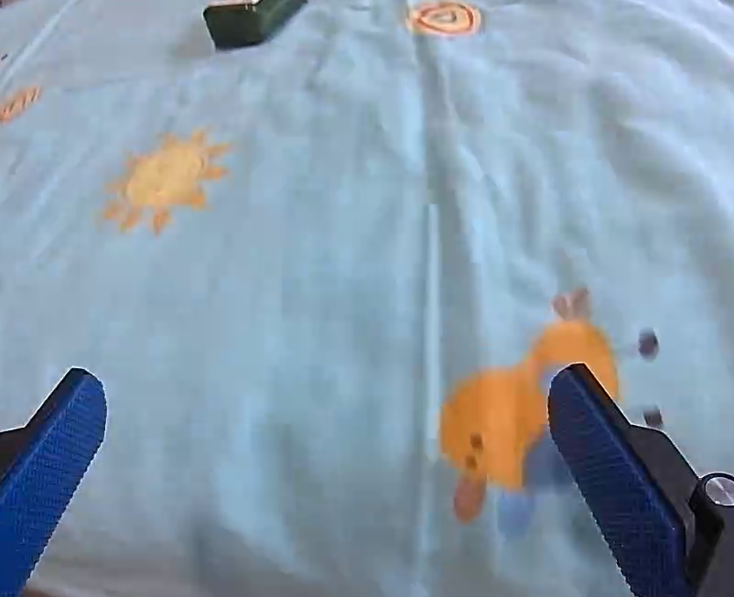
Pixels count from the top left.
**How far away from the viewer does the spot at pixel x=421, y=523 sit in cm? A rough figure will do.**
13 centimeters

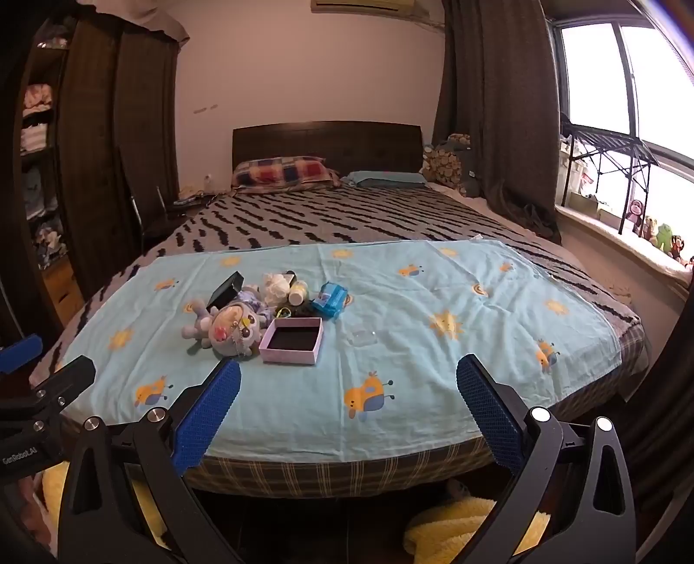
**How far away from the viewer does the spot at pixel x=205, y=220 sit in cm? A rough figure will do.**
108 centimeters

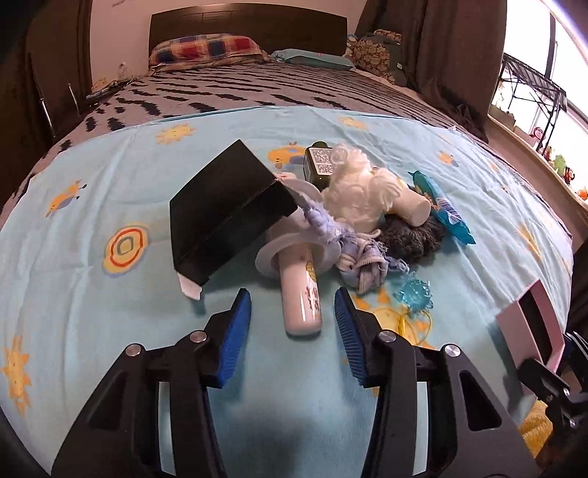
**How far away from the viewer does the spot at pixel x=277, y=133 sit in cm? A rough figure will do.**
28 centimeters

